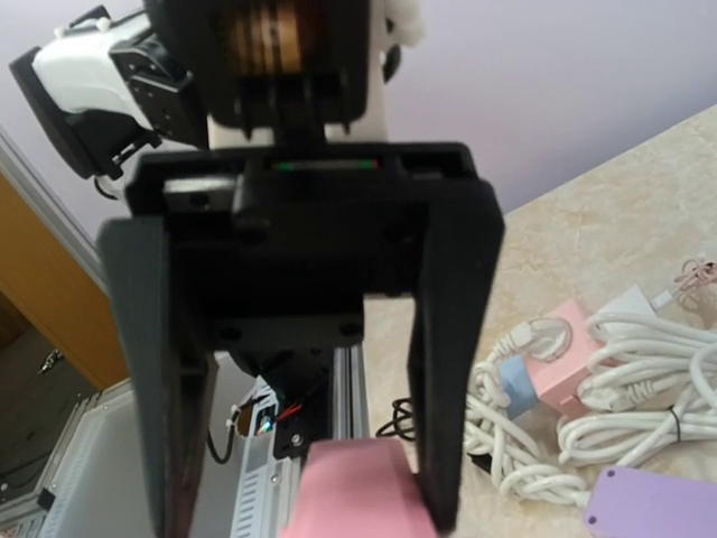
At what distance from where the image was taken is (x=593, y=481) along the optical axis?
14.79 inches

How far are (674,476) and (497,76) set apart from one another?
52.2 centimetres

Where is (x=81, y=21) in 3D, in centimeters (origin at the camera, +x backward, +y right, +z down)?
(-41.3, -21.9, -19.9)

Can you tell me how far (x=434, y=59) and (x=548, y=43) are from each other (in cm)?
15.0

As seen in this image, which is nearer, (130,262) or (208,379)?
(130,262)

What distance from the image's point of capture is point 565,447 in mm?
379

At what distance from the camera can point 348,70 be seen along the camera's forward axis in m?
0.108

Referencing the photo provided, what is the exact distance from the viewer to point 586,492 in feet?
1.181

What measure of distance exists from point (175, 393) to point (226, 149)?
0.073 m

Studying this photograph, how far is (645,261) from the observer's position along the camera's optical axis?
0.536 metres

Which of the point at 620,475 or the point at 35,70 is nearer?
the point at 620,475

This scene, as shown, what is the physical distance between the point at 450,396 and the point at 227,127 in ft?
0.255

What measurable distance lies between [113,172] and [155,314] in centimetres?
38.0

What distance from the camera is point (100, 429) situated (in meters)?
0.882

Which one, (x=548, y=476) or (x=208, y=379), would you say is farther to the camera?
(x=548, y=476)

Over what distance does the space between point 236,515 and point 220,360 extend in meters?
0.316

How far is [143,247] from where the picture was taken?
5.47 inches

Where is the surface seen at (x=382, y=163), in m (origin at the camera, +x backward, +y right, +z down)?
(-0.157, 0.008, -0.029)

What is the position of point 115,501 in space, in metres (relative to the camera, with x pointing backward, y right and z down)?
(-0.696, -0.315, 0.309)

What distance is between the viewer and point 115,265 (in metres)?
0.138

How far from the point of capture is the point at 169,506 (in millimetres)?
118

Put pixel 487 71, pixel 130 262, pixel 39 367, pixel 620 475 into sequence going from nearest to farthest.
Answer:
pixel 130 262
pixel 620 475
pixel 487 71
pixel 39 367

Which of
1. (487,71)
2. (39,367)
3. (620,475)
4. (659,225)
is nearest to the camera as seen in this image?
(620,475)
